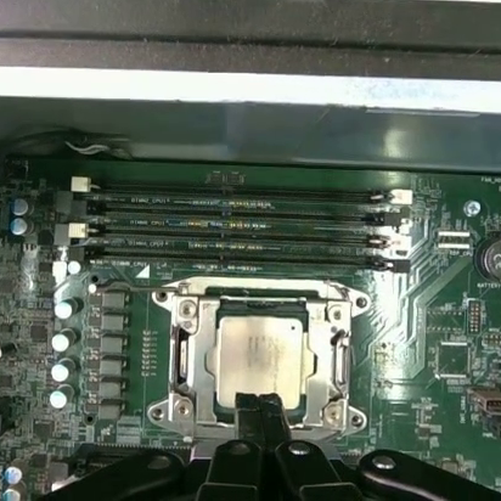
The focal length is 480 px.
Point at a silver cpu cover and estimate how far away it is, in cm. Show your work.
Position in the image: (249, 336)
Edge pixels: (170, 356), (349, 360)
Apparent size = √((349 − 170)² + (360 − 356)²) = 179 px
Actual size ≈ 8.2 cm
Distance = focal length × actual size ÷ apparent size = 480 × 8.2 ÷ 179 = 22.0 cm
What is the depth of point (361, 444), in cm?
22.6
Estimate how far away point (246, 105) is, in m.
0.08
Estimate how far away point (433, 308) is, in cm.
22.8
